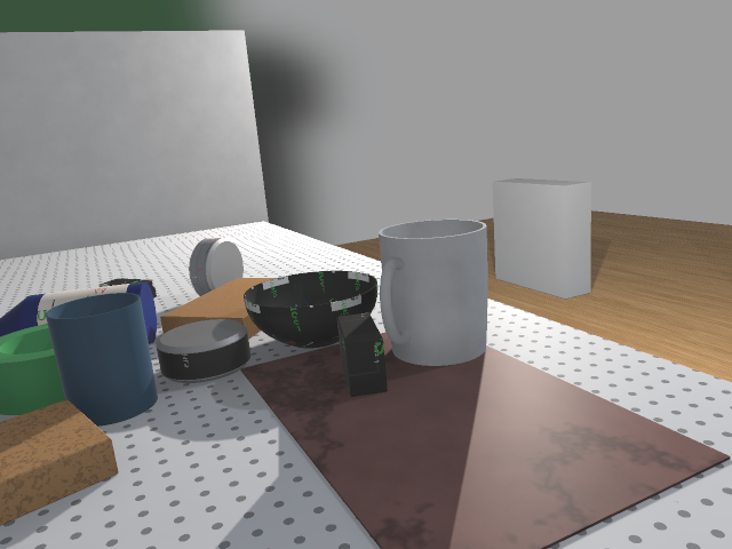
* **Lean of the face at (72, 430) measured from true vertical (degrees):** 90
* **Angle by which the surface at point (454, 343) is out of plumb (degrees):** 4
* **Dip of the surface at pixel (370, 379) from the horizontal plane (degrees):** 90
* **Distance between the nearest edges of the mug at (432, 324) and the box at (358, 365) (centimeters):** 0.7
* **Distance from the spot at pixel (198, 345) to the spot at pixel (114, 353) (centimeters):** 7.9
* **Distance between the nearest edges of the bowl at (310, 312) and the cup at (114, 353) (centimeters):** 10.2
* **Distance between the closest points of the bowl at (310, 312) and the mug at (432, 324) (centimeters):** 1.7
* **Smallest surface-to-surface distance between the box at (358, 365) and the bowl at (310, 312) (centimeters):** 1.5
